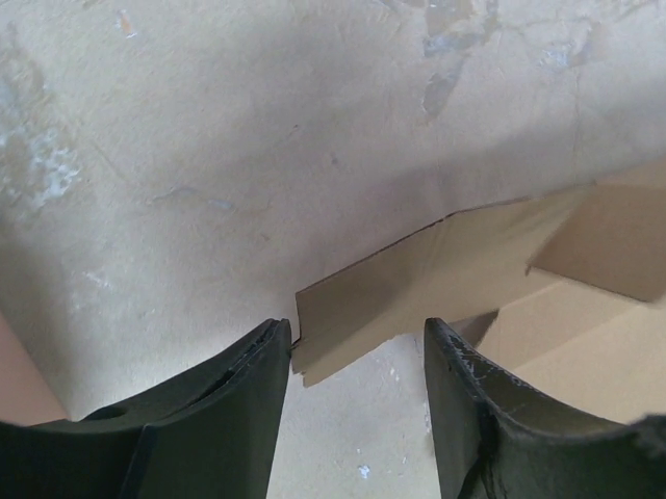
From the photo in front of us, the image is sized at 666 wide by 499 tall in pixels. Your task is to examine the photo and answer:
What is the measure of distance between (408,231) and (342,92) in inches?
2.81

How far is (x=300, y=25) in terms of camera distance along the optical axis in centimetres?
19.1

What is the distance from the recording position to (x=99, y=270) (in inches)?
7.06

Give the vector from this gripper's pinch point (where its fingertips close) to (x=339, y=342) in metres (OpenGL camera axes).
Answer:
(-0.004, -0.018, -0.065)

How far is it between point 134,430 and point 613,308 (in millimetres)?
290

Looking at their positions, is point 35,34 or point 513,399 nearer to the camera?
point 513,399

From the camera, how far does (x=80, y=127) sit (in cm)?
17.2

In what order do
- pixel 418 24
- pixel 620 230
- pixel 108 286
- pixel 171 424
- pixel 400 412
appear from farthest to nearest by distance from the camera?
1. pixel 400 412
2. pixel 418 24
3. pixel 108 286
4. pixel 620 230
5. pixel 171 424

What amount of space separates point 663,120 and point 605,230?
0.561 ft

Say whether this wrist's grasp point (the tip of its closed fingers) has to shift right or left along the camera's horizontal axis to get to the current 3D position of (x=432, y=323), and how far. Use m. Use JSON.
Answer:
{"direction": "right", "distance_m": 0.022}

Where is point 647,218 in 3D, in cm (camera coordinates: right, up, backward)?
(11.1, 1.1, -14.6)

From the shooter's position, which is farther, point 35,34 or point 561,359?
point 561,359

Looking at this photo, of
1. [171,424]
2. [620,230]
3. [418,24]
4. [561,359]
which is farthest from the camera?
[561,359]

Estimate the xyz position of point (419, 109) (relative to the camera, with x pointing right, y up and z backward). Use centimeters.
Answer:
(4.2, 6.7, -21.2)

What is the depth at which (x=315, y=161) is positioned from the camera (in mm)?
200

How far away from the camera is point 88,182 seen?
0.574ft

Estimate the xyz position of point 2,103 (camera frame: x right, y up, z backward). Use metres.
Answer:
(-0.112, 0.050, -0.165)

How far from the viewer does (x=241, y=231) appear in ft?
0.635

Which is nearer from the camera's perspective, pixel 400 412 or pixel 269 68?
pixel 269 68

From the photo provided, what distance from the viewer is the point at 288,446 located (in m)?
0.211

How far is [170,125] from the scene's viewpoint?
0.181 m

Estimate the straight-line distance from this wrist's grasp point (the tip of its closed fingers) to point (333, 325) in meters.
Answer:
0.064

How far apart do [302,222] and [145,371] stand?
3.48 inches

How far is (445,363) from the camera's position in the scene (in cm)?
10.1

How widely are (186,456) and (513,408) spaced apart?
0.053m

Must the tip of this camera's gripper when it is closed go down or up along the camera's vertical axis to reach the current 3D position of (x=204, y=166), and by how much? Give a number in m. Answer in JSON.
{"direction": "up", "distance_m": 0.060}

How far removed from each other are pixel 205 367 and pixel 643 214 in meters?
0.152
